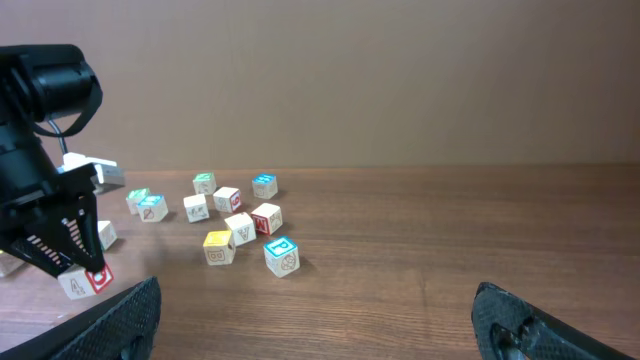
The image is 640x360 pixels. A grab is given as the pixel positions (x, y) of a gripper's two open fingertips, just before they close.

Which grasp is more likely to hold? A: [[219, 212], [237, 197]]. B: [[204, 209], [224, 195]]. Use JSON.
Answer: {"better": "A", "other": "slips"}

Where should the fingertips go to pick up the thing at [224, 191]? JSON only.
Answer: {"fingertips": [[219, 216], [245, 195]]}

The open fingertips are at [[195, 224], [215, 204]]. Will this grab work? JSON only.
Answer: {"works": false, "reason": "slips"}

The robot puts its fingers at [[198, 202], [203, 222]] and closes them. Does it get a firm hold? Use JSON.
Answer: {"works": true}

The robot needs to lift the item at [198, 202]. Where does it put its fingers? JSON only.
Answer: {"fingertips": [[180, 225], [212, 202]]}

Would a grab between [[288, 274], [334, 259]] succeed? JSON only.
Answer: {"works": false, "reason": "finger_hits_object"}

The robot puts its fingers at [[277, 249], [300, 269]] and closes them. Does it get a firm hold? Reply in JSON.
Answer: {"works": true}

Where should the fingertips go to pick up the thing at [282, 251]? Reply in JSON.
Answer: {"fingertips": [[262, 273], [300, 252]]}

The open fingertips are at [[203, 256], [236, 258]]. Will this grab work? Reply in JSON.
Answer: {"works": true}

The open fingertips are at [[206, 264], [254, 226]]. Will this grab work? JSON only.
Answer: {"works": false, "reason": "blocked"}

